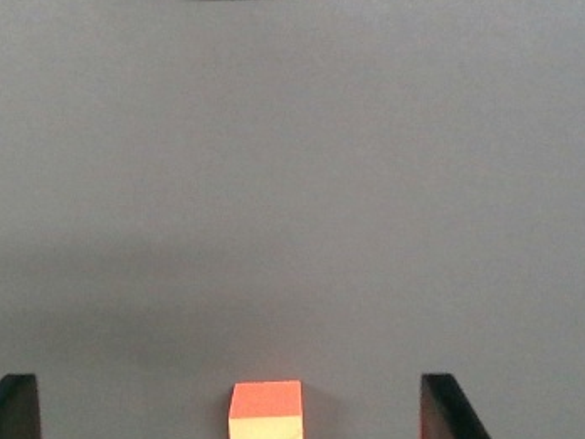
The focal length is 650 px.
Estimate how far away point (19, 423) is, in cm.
14.1
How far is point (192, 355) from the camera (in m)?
0.60
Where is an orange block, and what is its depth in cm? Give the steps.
Location: (264, 409)
Opposite edges: (229, 435), (303, 432)
Apparent span = sqrt((303 - 229)^2 + (435 - 432)^2) = 74 px
Physical span: about 6.2 cm
Depth = focal length * physical span / apparent span = 650 * 6.2 / 74 = 54.5 cm
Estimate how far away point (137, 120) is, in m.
0.56
